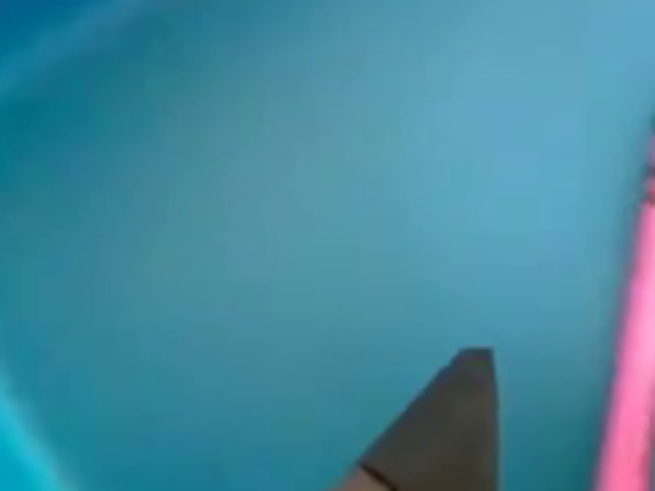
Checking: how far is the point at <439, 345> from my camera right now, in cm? ~14.0cm
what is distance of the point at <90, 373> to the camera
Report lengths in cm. ~14.9cm
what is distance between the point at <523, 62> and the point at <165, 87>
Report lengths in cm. ~5.8cm
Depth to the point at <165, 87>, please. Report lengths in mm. ~153mm
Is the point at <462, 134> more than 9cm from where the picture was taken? Yep
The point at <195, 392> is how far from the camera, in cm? ~14.6cm
